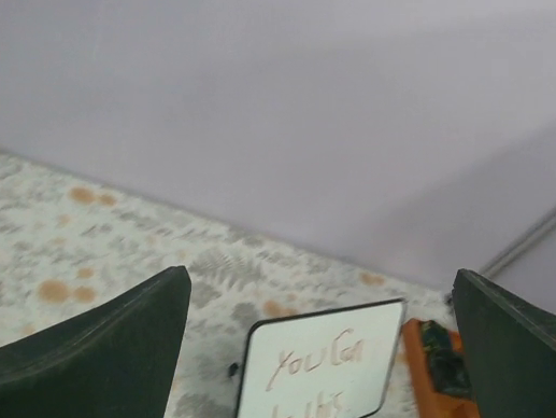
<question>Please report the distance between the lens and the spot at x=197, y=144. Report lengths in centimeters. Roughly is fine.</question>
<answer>82 centimeters</answer>
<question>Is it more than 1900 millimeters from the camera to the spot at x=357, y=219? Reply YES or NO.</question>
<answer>NO</answer>
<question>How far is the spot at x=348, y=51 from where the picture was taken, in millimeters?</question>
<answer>713 millimeters</answer>
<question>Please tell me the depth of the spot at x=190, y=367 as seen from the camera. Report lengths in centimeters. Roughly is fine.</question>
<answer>70 centimeters</answer>
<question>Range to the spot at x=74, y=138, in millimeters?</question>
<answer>802 millimeters</answer>
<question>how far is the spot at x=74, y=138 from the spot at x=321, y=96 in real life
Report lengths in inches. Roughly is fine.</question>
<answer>16 inches</answer>
